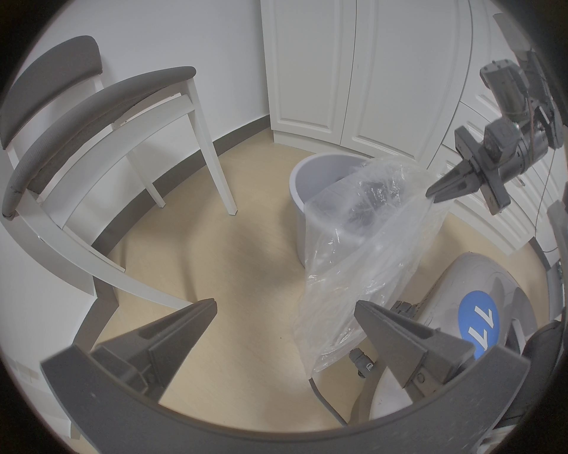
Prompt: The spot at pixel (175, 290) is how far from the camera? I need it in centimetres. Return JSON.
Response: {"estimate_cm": 36.6}

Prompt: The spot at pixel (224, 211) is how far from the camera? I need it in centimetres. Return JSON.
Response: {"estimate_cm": 53.5}

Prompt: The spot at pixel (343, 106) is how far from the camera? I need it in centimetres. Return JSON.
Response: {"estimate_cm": 50.2}

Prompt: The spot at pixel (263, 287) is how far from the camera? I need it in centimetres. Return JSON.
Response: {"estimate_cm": 37.8}

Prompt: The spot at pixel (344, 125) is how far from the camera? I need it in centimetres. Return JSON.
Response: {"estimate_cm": 56.1}

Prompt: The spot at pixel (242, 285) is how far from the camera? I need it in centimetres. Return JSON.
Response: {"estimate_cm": 38.2}

